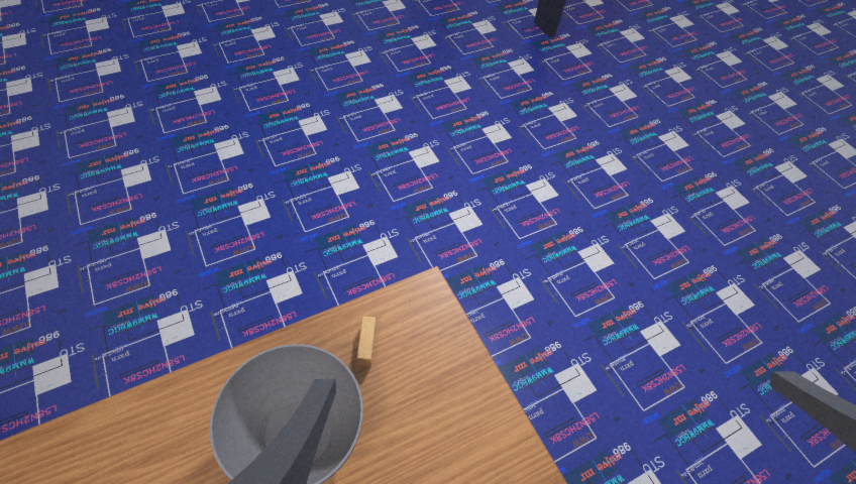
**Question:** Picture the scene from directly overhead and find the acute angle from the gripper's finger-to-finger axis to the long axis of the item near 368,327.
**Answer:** 87°.

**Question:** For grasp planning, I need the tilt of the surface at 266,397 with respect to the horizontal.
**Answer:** 52°.

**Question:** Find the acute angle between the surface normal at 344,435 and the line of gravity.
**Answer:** 55°.

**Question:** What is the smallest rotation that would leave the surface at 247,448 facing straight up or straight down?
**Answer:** 53°.

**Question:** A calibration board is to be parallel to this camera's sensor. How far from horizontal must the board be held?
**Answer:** 35°.

